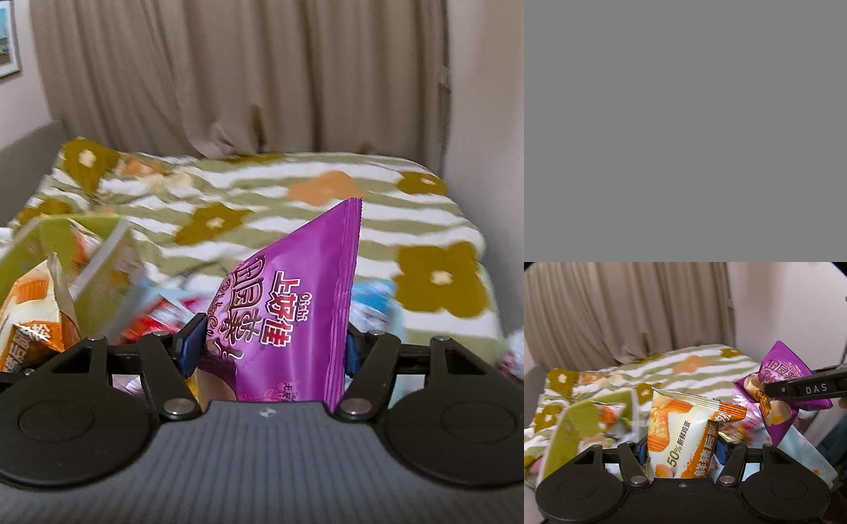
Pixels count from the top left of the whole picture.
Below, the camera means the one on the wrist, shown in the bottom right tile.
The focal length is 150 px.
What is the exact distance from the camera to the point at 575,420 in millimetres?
388

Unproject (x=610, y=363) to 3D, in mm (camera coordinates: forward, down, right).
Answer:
(1373, -400, -730)

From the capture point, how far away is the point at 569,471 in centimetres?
5.4

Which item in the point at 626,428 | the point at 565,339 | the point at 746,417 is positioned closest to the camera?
the point at 746,417

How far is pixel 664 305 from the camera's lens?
1177 millimetres

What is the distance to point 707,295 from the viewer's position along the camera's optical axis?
1.147 meters

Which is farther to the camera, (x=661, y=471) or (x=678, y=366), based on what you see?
(x=678, y=366)

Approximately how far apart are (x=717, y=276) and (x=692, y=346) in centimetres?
81.2

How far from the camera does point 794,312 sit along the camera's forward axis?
0.593 meters

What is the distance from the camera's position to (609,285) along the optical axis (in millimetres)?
870

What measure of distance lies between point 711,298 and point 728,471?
1532 mm

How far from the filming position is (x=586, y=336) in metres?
1.112

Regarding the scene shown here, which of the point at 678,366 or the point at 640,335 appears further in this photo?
the point at 640,335

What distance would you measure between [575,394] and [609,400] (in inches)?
33.63

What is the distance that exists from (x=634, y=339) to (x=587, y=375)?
0.529 metres

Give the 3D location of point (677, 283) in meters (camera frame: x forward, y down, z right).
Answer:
(1.052, -1.081, -0.041)

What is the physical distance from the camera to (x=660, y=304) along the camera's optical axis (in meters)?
1.135
